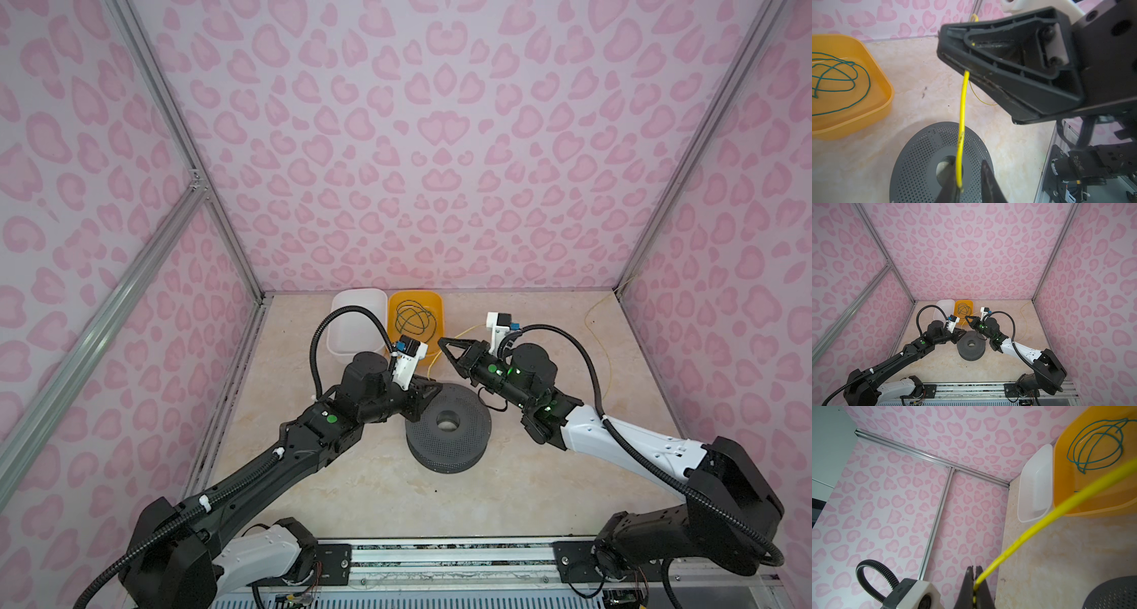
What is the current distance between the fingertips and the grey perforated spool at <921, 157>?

16 cm

